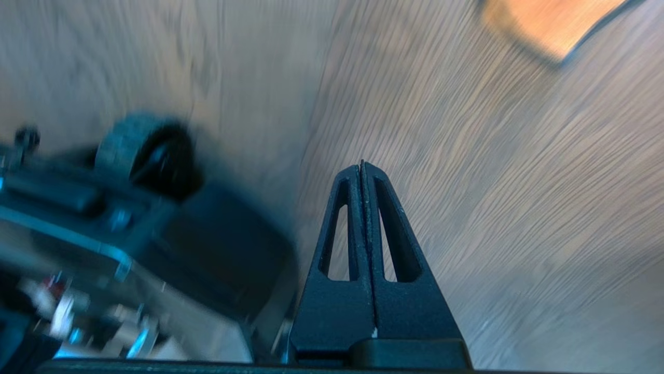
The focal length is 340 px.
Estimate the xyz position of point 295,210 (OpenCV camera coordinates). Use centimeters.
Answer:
(-5.9, 3.6, 55.8)

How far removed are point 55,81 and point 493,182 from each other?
679 mm

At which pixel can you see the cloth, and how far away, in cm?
(550,21), 29.2 cm

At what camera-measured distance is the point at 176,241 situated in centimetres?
34.2

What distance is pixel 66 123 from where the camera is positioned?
1.910 ft

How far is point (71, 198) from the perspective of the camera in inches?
13.17

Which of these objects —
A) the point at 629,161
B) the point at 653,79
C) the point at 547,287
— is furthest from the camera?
the point at 547,287

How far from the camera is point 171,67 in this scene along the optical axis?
0.458 metres

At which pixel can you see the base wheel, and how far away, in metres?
(146, 156), 0.429 metres

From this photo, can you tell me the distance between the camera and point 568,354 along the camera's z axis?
60.4 cm

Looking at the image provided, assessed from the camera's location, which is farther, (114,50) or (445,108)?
(114,50)

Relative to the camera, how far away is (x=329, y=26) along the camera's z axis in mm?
372

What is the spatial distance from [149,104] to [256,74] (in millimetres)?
198

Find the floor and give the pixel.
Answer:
(493, 208)

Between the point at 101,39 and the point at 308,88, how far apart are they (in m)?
0.305

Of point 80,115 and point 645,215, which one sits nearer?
point 645,215

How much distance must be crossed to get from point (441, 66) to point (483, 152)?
12.0 centimetres

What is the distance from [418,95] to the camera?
15.35 inches

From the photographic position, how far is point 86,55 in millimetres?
484

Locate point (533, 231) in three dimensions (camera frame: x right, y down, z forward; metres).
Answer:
(0.284, 0.061, 0.465)
